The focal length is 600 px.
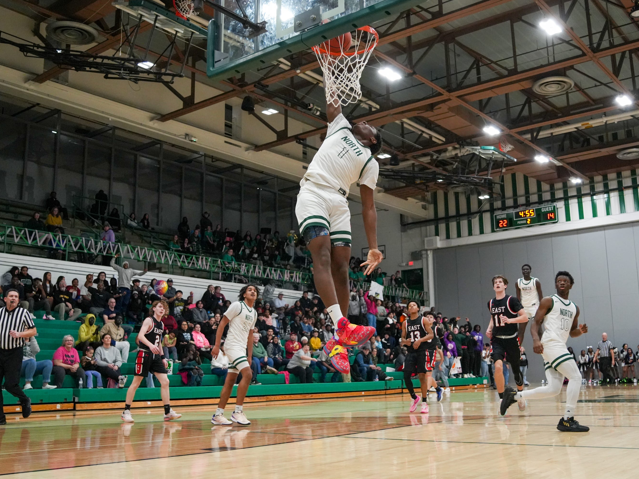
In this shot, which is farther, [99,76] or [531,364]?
[531,364]

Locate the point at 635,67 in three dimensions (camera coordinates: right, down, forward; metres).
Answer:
(11.08, -6.04, 21.07)

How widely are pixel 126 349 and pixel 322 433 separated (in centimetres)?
802

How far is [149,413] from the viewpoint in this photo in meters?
11.3

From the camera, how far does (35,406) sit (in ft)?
35.3

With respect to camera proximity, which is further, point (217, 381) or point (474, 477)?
point (217, 381)

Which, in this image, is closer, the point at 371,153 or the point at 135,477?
the point at 135,477

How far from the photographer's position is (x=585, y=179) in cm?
2821

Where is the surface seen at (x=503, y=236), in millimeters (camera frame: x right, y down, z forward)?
(9459, -142, 30881)

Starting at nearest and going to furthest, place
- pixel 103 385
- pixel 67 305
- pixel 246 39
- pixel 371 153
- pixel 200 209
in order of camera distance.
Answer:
pixel 371 153
pixel 246 39
pixel 103 385
pixel 67 305
pixel 200 209

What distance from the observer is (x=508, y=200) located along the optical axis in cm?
3093

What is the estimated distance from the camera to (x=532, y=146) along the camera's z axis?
75.8 ft

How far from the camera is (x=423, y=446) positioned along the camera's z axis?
5.30 metres

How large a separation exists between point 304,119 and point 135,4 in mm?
13629

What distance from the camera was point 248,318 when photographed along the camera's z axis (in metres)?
8.52

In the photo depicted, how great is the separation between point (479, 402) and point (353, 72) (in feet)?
28.6

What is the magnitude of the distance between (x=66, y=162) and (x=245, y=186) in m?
8.56

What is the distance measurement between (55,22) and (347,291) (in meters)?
14.0

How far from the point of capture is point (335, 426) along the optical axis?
757 centimetres

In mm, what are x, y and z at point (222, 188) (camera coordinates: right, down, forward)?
(-4434, -2310, 27341)

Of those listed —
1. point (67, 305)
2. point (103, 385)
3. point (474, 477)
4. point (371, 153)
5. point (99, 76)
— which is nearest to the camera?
point (474, 477)

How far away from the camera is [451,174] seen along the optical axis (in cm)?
2618

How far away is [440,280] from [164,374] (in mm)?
25033
